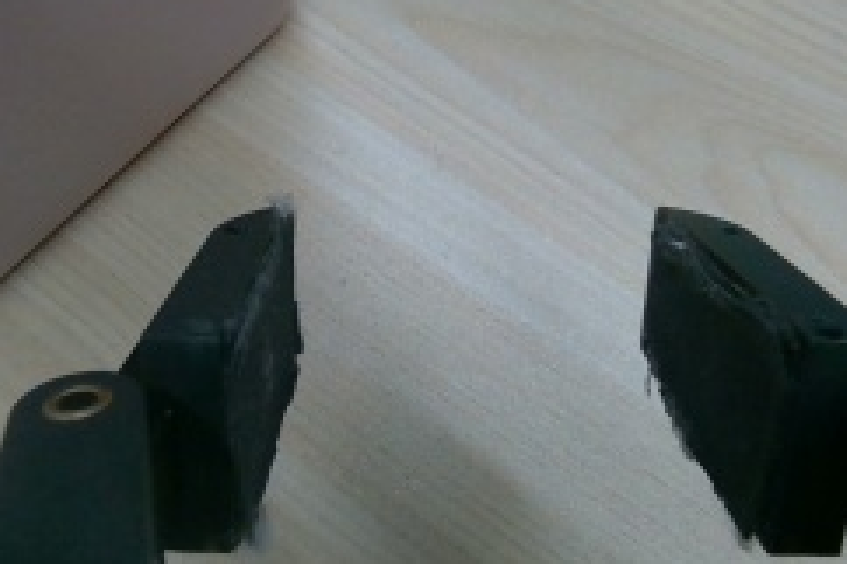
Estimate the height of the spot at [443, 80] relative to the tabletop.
0 millimeters
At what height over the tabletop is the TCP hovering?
35 millimeters
